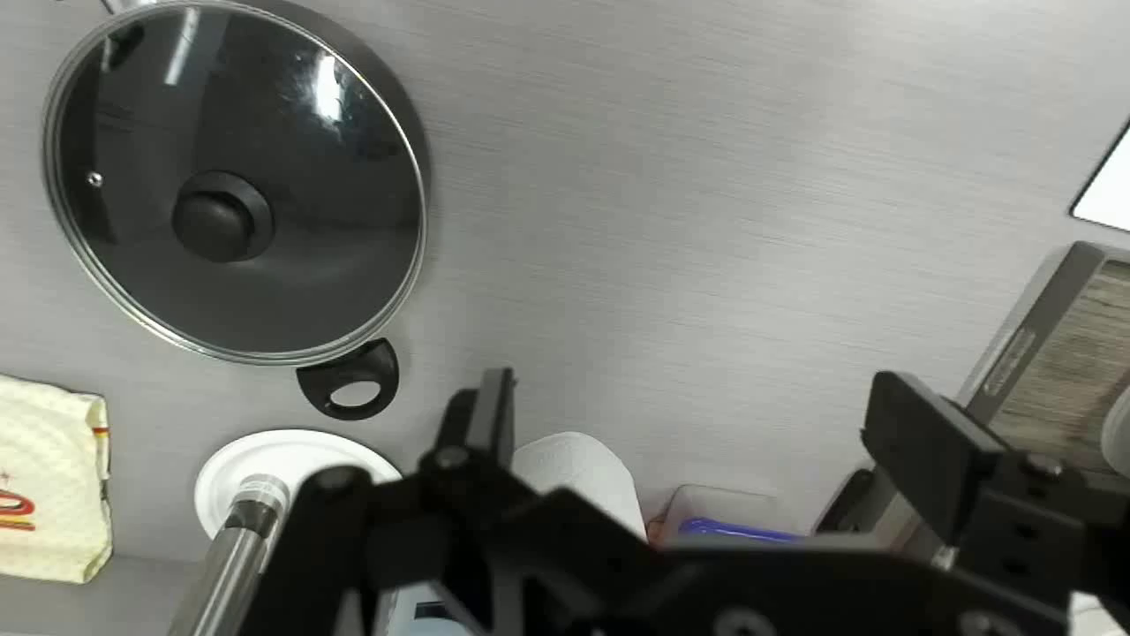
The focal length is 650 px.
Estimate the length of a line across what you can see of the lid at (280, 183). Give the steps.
True span ≈ 24.4 cm
Edges: (42, 174), (424, 189)
Span in pixels = √((424 − 42)² + (189 − 174)²) = 382 px
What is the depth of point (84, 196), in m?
0.437
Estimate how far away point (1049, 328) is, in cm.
60.8
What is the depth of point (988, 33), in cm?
49.7
